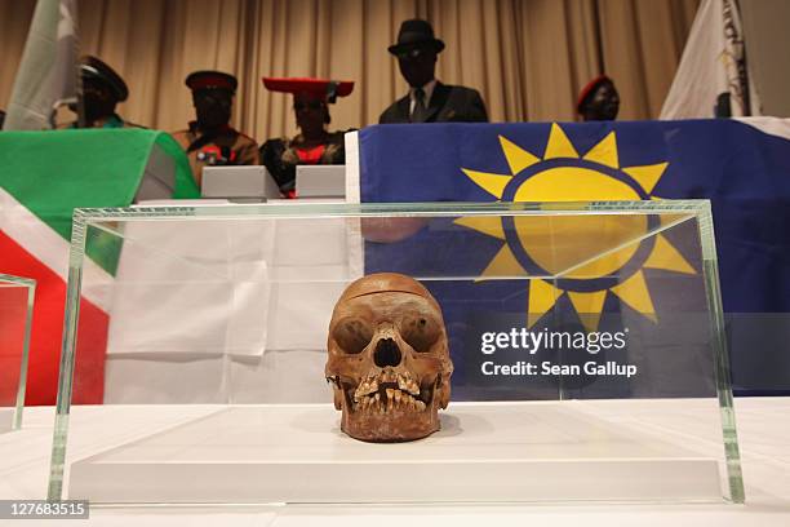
[request] How far away from the viewer does the white display platform near 399,469 sit? (Unit: centimetres)
[reply] 66.2 cm
[request] real length of the white display platform near 399,469? (Unit: centimetres)
[reply] 70.5 cm
[request] Give the 3D distance separating the brown skull bone near 389,359 and the white display platform near 399,469. (Unit: centimetres)
[reply] 17.7 cm
[request] What depth does the camera see the brown skull bone at? (Unit: centimetres)
[reply] 81.0 cm
